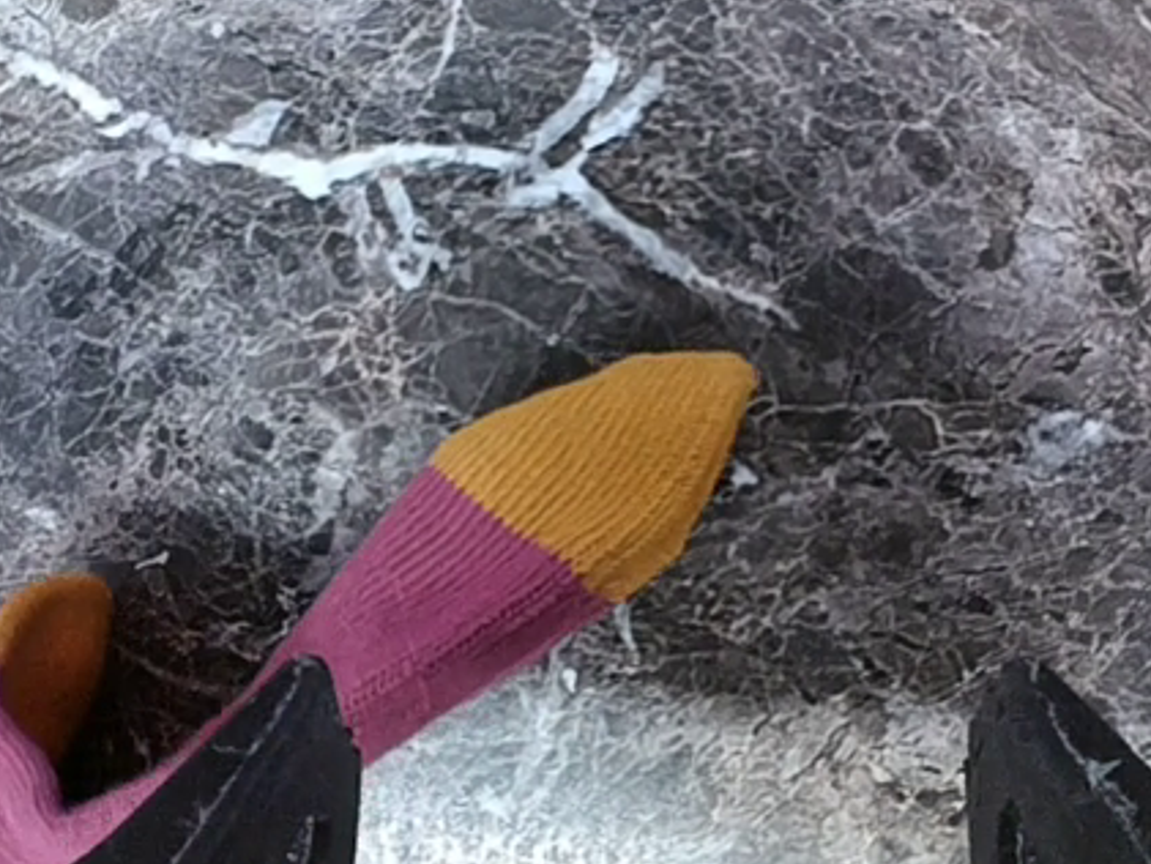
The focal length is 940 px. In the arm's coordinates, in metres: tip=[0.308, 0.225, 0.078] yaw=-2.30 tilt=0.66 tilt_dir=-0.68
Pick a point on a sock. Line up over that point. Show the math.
Sock: pixel (561, 498)
Going straight down, the gripper lands at: (682, 563)
Gap right in the image ≈ -0.019 m
Gap up in the image ≈ 0.010 m
Image right, in the arm's axes = (cos(yaw), sin(yaw)) = (cos(-2.30), sin(-2.30)) = (-0.666, -0.746)
Image up, in the arm's axes = (-sin(yaw), cos(yaw)) = (0.746, -0.666)
Move = gap right × image right + gap up × image up = -0.019 × (-0.666, -0.746) + 0.010 × (0.746, -0.666) = (0.020, 0.008) m
Target = tip + move = (0.308, 0.225) + (0.020, 0.008) = (0.328, 0.233) m
Length of the move = √(0.020² + 0.008²) = 0.022 m
Lined up already (within 0.02 m)? 0.022 ≥ 0.02, so no
